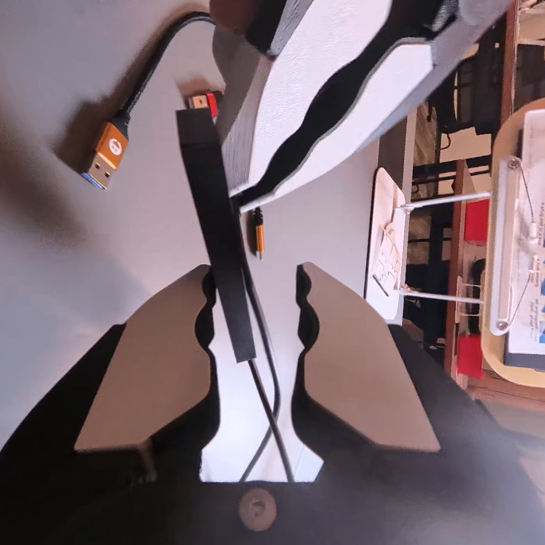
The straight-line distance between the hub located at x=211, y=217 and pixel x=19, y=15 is 13cm.
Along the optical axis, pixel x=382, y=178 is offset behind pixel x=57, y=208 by 36cm.
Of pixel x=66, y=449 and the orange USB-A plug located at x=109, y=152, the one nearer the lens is pixel x=66, y=449.
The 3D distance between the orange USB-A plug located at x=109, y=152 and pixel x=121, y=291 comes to 7cm.
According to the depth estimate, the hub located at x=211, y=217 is 10cm from the camera.
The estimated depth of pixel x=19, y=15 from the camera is 13cm.
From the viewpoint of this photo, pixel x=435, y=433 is 6cm away.
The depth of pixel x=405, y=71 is 12cm.
